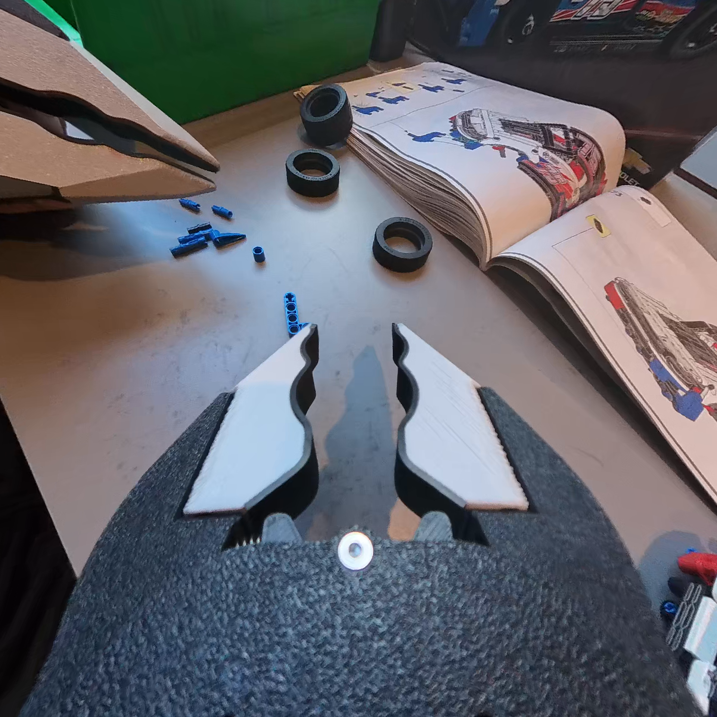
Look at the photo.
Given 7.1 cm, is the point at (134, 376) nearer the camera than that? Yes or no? No
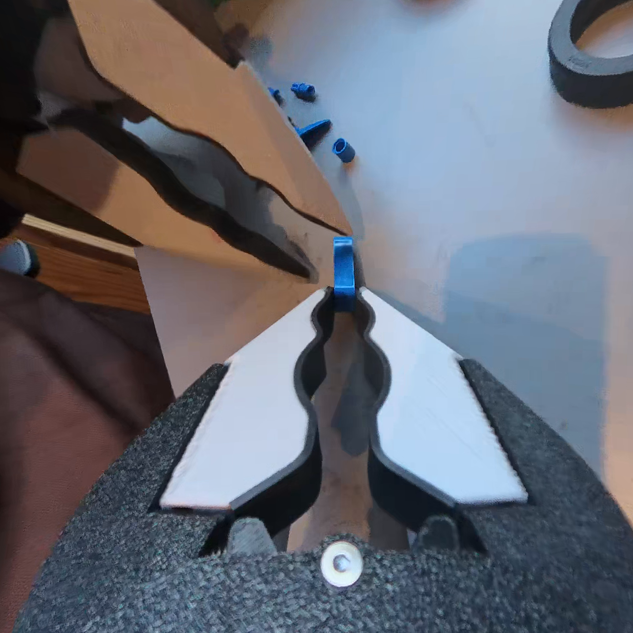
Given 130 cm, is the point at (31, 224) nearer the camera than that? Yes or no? Yes
